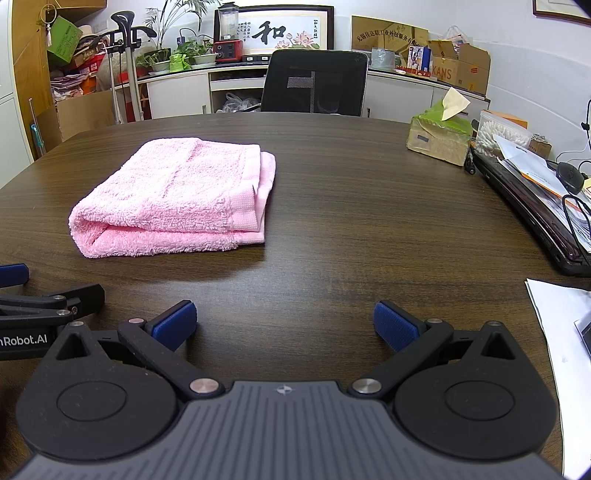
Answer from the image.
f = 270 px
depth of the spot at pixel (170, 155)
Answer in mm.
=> 269 millimeters.
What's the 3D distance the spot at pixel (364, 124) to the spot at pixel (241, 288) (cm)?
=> 43.2 centimeters.
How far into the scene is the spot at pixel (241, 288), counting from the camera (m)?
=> 0.171 meters.
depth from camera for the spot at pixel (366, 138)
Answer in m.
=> 0.405 meters.
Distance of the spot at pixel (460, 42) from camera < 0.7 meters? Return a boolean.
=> False
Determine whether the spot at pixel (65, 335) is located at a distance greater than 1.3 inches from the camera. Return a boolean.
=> True
